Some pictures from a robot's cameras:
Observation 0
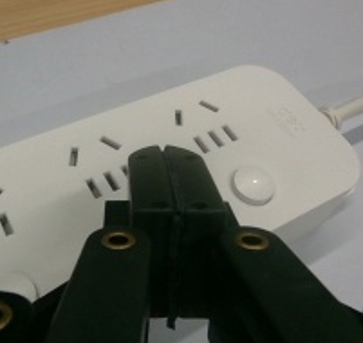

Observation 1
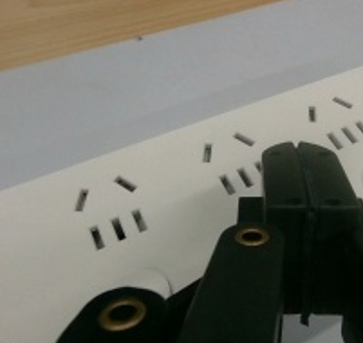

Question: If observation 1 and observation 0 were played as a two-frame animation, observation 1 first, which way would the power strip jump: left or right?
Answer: Left.

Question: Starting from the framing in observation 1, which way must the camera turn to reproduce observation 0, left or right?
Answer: Right.

